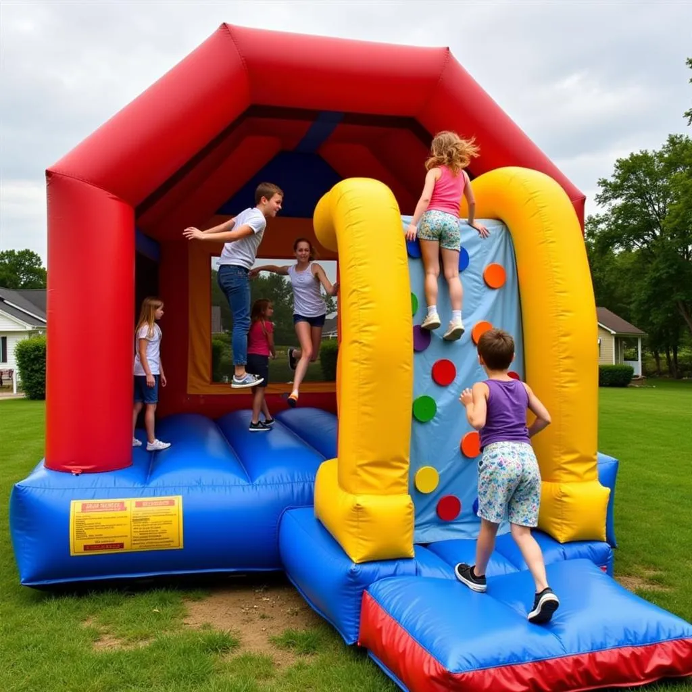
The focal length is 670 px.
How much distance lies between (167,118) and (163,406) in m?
3.17

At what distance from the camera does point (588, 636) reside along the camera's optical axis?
2.43 metres

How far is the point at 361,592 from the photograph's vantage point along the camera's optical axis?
2900 millimetres

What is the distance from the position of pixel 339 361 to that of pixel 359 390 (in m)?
0.44

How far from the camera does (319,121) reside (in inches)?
202

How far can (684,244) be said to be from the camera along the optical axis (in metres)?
30.3

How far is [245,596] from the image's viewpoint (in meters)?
3.74

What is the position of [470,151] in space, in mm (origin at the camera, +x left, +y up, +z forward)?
(-689, 1074, 3709)

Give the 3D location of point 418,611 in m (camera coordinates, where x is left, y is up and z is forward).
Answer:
(-0.27, -1.00, 2.53)

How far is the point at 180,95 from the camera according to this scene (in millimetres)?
4000

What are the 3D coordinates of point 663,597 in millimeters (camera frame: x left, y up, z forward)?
(-1690, -1338, 3566)

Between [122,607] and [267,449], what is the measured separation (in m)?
1.36

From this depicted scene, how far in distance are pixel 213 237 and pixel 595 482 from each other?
8.49 ft

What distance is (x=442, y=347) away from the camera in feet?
12.0

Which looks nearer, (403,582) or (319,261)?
(403,582)

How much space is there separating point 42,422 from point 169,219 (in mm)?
6898

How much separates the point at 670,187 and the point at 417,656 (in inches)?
1190

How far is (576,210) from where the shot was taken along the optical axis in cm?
474

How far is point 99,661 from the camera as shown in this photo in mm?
2818

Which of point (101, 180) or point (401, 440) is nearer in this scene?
point (401, 440)

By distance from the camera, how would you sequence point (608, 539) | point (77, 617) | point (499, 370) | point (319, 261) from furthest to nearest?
point (319, 261) → point (608, 539) → point (77, 617) → point (499, 370)

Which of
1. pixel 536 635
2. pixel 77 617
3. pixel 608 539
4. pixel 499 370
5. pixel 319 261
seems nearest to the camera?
pixel 536 635
